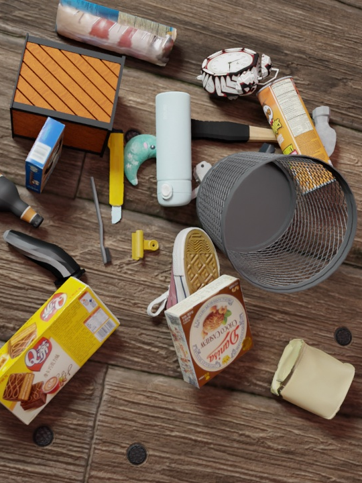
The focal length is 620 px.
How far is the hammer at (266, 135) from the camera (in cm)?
121.9
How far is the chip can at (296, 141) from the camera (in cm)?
117.0
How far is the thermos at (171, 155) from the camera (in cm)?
114.1
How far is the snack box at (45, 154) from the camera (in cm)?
107.2
